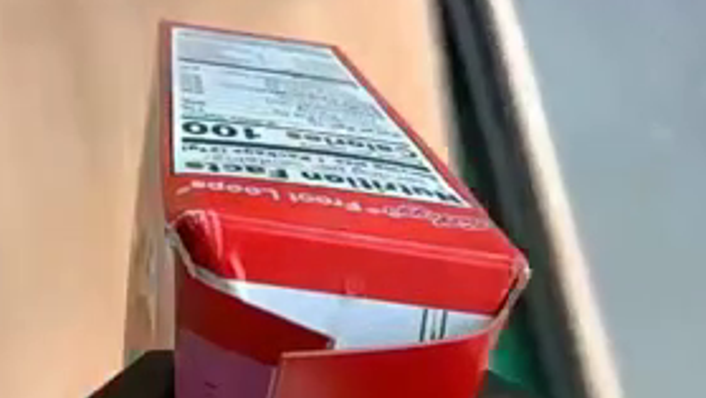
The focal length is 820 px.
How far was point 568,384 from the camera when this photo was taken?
1.215 ft

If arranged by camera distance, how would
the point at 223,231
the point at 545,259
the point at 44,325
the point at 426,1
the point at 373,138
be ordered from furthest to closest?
the point at 545,259 → the point at 426,1 → the point at 44,325 → the point at 373,138 → the point at 223,231

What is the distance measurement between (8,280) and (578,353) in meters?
0.242

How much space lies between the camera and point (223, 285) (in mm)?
75

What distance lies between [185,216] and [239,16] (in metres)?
0.226

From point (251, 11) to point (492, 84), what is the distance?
0.115 meters

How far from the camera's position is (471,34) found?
0.357 m

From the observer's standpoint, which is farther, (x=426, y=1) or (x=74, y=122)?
(x=426, y=1)

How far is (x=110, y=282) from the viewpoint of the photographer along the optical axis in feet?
0.877

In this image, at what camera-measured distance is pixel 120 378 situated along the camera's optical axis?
3.57 inches

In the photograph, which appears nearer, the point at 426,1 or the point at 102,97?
the point at 102,97

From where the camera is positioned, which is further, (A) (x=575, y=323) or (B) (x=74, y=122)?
(A) (x=575, y=323)

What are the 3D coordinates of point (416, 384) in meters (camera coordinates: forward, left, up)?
(0.082, -0.006, -0.018)

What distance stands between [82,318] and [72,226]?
0.100 ft

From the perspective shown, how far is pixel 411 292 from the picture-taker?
0.080m

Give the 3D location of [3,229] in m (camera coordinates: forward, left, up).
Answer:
(0.256, 0.113, -0.010)

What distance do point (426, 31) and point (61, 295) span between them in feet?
0.536

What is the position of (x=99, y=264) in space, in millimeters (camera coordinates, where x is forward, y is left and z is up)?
(267, 85, -22)

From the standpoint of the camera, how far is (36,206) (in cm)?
26.0

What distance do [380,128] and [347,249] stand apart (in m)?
0.040

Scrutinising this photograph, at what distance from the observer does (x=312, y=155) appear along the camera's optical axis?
98 mm

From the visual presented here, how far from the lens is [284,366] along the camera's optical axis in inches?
2.99

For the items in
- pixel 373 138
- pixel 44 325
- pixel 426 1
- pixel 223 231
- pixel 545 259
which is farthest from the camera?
pixel 545 259
